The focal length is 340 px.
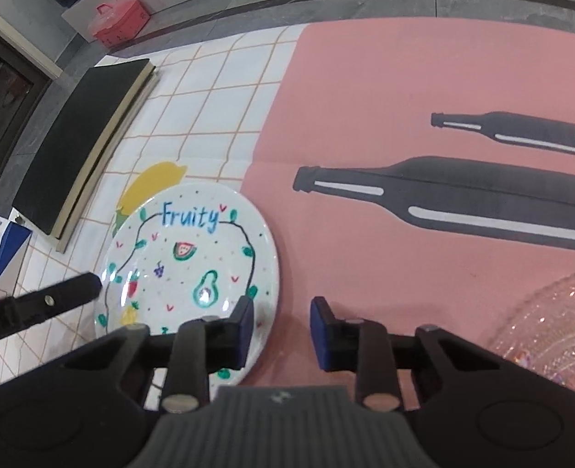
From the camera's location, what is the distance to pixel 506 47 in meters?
0.182

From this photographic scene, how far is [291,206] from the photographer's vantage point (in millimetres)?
203

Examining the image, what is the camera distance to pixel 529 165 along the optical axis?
6.04 inches

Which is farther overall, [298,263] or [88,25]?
[88,25]

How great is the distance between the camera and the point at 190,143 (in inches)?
10.22

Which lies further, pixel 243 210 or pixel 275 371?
pixel 243 210

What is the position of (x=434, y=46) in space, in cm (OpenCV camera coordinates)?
(10.7, -13.4, 20.6)

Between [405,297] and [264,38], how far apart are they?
0.823ft

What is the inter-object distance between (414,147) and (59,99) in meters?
2.065

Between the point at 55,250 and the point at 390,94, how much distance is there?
0.336 m

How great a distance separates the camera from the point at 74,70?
64.04 inches

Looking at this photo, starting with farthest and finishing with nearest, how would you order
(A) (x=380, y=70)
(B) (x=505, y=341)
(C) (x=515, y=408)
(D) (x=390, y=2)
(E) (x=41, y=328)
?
(D) (x=390, y=2) > (E) (x=41, y=328) > (A) (x=380, y=70) > (B) (x=505, y=341) > (C) (x=515, y=408)

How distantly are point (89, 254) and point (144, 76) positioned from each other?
0.190 m

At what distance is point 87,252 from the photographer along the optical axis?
0.877 ft

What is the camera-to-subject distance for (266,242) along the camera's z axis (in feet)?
0.614

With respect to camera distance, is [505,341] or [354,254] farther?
[354,254]

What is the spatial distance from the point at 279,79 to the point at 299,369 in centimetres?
20.5

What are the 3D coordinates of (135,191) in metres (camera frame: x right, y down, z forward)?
(-0.127, -0.035, 0.266)

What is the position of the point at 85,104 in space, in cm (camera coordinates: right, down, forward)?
(-23.3, -14.8, 32.7)

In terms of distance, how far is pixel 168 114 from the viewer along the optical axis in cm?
28.9

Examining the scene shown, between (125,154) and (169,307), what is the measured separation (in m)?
0.170

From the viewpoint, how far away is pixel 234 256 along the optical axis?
0.198 meters

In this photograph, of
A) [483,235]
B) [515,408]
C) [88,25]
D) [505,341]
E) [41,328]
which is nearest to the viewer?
[515,408]
